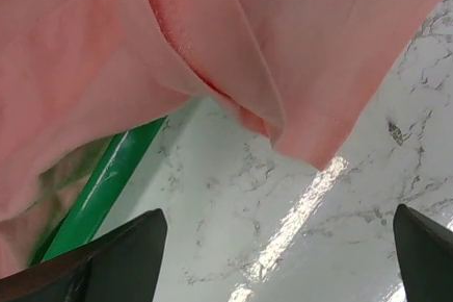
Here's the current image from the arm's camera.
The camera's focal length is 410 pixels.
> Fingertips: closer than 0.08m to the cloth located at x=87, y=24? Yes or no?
no
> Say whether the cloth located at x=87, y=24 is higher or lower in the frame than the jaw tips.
higher
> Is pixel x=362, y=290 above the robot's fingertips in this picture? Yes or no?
no
